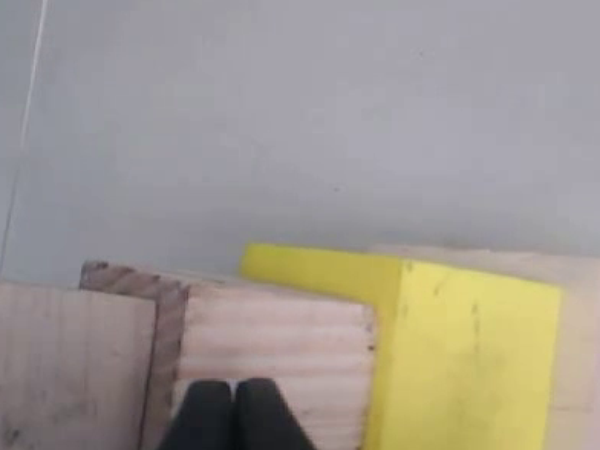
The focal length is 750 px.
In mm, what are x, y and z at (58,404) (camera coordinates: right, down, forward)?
(-42, 32, 130)

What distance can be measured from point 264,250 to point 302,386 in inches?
2.29

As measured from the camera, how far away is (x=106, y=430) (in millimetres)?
136

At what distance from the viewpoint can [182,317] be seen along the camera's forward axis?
0.456 feet

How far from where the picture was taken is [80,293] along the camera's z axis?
5.27 inches

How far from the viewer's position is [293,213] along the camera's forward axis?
423 millimetres

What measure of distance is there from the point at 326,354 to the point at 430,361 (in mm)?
27

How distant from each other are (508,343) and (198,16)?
415 mm

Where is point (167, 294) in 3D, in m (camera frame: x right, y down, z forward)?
(-0.025, 0.013, 0.143)

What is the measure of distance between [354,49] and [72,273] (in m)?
0.356

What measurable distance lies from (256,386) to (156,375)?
3.6 centimetres

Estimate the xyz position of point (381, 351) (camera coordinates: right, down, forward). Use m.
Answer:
(0.018, 0.028, 0.168)

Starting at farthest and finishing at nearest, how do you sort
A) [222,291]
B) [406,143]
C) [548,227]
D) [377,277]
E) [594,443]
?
[406,143] > [548,227] > [594,443] > [377,277] > [222,291]

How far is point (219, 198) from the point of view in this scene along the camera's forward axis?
19.00 inches

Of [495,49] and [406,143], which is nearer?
[495,49]

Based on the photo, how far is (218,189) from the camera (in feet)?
1.594

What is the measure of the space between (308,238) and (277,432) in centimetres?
31.3

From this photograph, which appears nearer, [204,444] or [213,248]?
[204,444]

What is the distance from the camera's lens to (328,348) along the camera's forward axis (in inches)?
6.30

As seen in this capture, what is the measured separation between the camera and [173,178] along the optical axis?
53.2cm

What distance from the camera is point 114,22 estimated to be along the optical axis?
66.3cm

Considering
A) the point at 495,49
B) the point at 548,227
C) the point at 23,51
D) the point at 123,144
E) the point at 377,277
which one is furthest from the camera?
the point at 23,51

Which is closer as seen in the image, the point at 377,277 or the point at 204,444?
the point at 204,444
